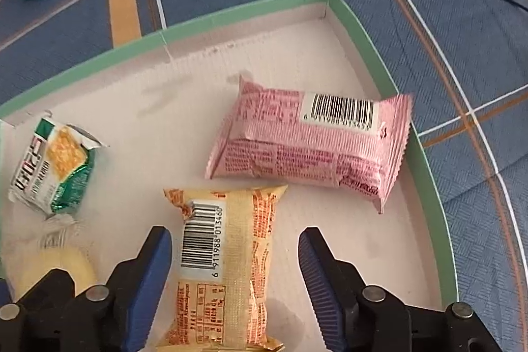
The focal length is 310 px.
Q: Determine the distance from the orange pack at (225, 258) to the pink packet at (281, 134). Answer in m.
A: 0.067
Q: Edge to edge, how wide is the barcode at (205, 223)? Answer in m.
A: 0.018
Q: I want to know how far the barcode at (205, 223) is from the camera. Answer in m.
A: 0.146
